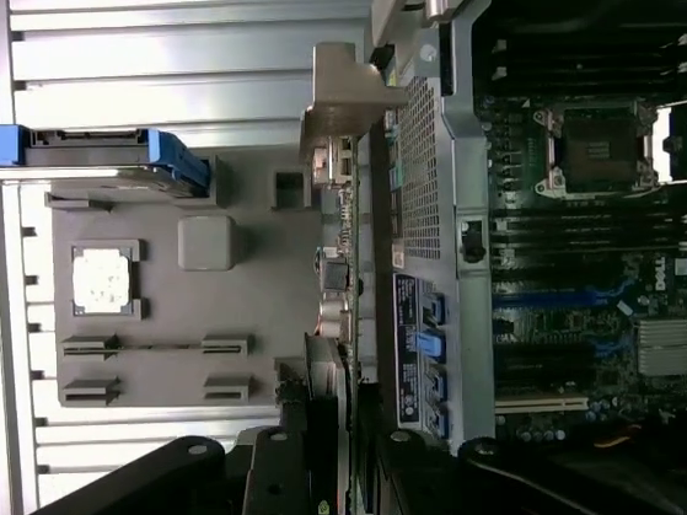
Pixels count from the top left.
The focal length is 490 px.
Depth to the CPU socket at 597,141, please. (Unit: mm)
The depth is 375mm.
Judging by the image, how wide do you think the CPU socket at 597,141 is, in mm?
Roughly 80mm.
